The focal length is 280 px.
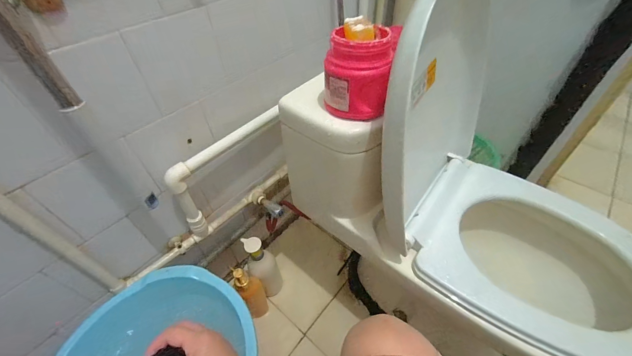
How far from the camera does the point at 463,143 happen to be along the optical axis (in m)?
0.636

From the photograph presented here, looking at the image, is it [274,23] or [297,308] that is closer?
[274,23]

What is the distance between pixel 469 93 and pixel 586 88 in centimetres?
47.4

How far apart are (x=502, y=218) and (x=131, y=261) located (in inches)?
33.34

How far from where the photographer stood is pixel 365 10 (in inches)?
31.03

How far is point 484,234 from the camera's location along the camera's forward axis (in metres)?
0.693

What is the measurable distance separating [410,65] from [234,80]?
0.413 meters

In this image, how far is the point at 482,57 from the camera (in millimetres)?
522

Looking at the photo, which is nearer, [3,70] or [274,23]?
[3,70]

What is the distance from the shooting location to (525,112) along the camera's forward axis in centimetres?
93.0

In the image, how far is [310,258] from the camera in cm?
96.8

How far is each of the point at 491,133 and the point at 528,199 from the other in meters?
0.535

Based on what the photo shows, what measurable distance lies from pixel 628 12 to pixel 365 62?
72.9 centimetres

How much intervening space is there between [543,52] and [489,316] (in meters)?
0.802

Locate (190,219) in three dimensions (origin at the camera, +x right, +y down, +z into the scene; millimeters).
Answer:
(-285, 94, 626)

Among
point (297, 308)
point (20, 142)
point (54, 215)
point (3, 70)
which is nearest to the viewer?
point (3, 70)

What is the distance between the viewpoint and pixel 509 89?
937 mm

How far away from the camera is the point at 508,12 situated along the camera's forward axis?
0.853 meters

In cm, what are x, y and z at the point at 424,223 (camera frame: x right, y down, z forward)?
(21.1, 8.8, 53.5)

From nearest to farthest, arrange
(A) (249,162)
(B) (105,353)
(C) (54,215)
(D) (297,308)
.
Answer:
(C) (54,215)
(B) (105,353)
(A) (249,162)
(D) (297,308)

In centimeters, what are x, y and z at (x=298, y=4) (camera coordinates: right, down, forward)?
(-3.9, -39.8, 63.4)

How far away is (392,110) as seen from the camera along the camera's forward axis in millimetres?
334

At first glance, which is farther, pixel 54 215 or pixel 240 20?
pixel 240 20
